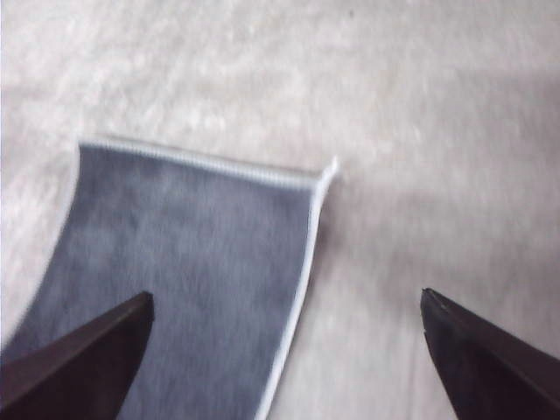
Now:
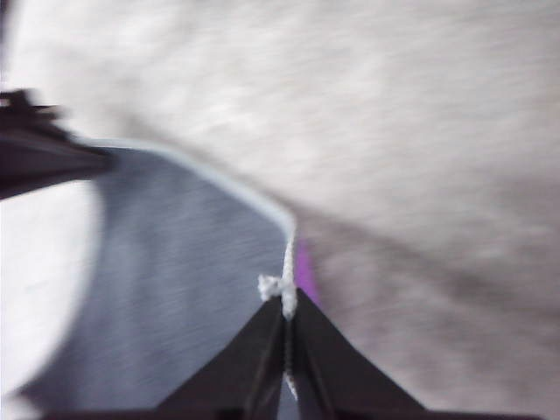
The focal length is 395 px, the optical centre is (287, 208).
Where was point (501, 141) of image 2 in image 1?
[369, 111]
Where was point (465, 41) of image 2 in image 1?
[348, 67]
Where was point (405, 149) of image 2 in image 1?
[321, 123]
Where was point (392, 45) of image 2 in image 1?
[310, 72]
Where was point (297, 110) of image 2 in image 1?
[251, 111]
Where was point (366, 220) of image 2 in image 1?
[301, 164]
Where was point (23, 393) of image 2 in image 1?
out of view
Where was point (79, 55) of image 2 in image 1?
[30, 95]
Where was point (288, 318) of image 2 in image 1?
on the gripper
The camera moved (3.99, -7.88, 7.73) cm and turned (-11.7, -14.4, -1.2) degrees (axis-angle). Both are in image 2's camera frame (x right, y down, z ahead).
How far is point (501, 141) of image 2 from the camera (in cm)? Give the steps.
In image 1: (369, 111)
Lens distortion: small
Without the rotation = (369, 111) rotated by (11.7, 14.4, 1.2) degrees = (496, 8)
Shift in y = 8 - 141 = -133 px
Pixels from centre = 8 - 208 = -200 px
Depth = (focal length × move down - pixels from centre × move ahead) / shift = (395 × (-7.88) - (-200) × 7.73) / (-133) = (-3112.6 - (-1546)) / (-133) = -1566.6 / (-133) = 11.8 cm
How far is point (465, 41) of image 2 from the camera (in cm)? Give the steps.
In image 1: (348, 67)
Lens distortion: small
Without the rotation = (348, 67) rotated by (11.7, 14.4, 1.2) degrees = (474, -47)
Shift in y = -47 - 41 = -88 px
Pixels from centre = -47 - 208 = -255 px
Depth = (focal length × move down - pixels from centre × move ahead) / shift = (395 × (-7.88) - (-255) × 7.73) / (-88) = (-3112.6 - (-1971.15)) / (-88) = -1141.45 / (-88) = 13.0 cm
